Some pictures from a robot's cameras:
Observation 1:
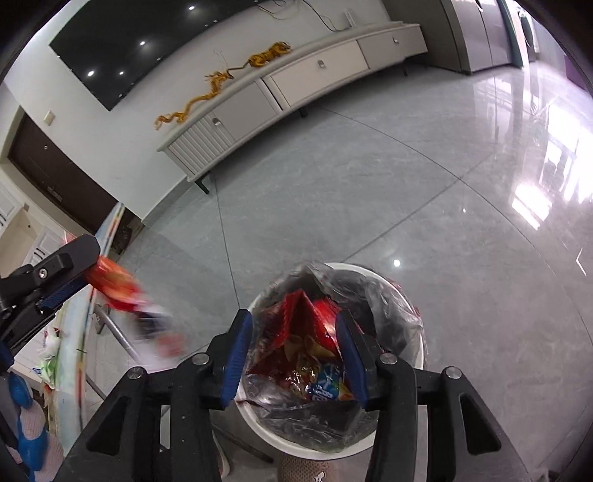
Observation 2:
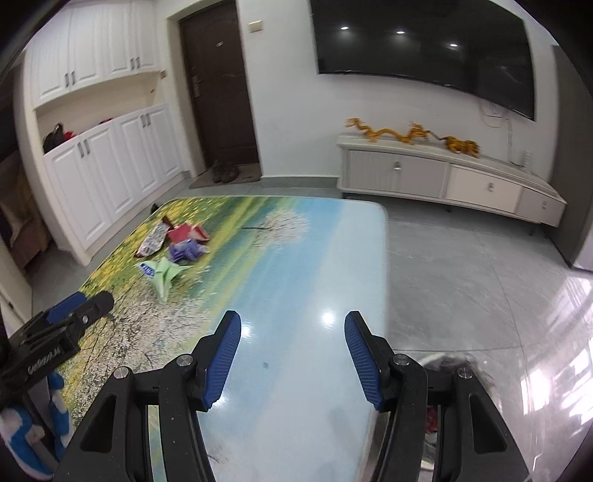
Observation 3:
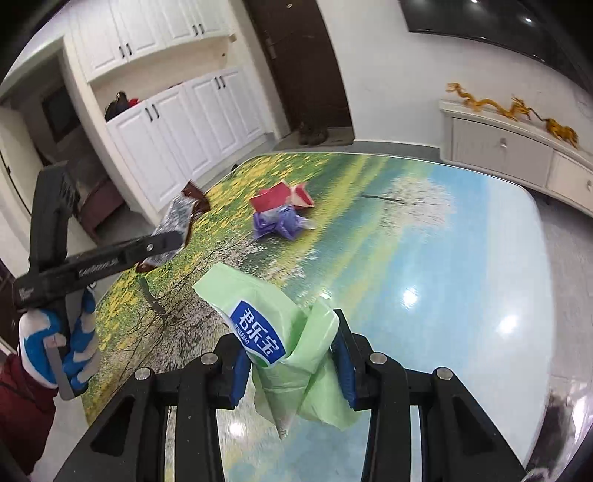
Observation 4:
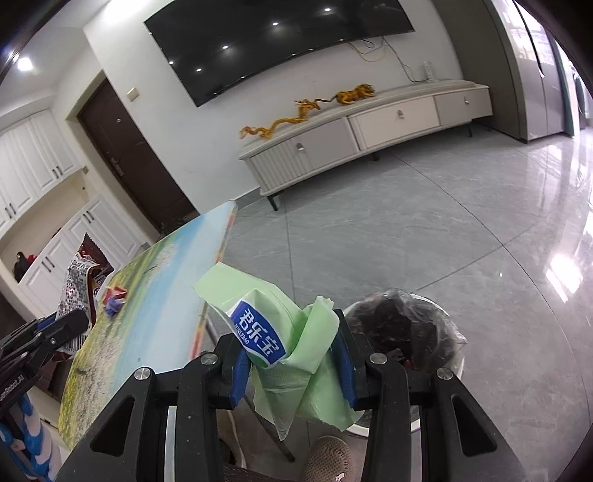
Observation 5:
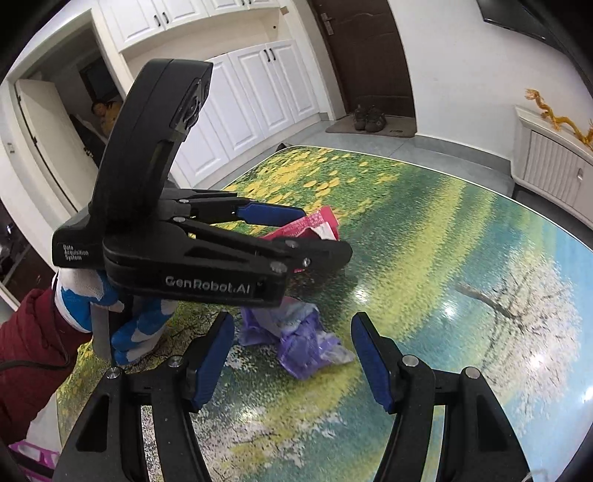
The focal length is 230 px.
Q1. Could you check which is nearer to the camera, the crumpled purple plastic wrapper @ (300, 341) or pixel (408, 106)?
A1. crumpled purple plastic wrapper @ (300, 341)

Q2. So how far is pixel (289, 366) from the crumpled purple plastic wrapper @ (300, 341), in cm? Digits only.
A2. 1.7

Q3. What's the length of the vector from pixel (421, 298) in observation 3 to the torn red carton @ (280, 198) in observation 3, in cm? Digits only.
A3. 19.1

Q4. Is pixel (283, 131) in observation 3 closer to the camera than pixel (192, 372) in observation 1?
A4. No

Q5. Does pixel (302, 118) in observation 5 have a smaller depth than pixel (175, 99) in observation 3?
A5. No

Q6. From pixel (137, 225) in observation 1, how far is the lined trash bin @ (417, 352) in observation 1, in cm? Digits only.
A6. 221.8

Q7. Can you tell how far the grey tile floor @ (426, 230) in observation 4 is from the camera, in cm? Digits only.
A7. 76.5

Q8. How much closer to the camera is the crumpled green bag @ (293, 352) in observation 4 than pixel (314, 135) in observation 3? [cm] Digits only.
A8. 161.9

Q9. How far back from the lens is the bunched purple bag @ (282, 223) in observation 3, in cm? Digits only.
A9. 24.1

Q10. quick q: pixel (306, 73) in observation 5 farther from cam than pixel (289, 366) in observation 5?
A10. Yes

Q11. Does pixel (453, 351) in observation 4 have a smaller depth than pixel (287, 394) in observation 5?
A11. No

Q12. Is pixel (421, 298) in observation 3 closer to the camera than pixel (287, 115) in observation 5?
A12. Yes

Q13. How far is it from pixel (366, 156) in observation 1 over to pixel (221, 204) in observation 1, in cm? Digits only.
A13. 70.5

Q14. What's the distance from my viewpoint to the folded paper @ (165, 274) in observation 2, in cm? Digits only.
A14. 29.7

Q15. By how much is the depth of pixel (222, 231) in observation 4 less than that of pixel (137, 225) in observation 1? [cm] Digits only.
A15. 134.4

